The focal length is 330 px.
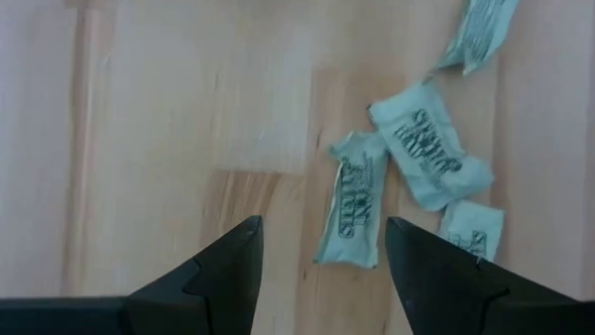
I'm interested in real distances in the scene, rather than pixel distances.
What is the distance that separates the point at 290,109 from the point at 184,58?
0.05 m

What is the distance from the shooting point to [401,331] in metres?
0.14

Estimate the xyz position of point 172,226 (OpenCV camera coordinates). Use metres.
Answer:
(-0.053, 0.025, 0.138)

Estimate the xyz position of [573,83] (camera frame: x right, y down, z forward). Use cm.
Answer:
(13.2, -4.0, 15.6)

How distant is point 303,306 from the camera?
5.55 inches

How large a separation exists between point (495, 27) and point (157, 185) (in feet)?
0.53

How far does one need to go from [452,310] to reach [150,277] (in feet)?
0.39

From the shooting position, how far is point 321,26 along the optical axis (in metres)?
0.15

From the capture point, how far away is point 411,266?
0.283 ft

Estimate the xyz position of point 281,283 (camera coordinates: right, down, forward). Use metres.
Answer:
(-0.007, 0.050, 0.141)

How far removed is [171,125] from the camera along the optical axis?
0.14m

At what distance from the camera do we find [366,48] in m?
0.15

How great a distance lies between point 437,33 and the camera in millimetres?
152

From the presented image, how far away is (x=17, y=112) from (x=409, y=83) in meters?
0.17

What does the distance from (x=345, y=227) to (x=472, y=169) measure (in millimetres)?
62

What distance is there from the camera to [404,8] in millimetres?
152

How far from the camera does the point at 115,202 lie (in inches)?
5.39

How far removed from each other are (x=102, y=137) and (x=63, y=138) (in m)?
0.02
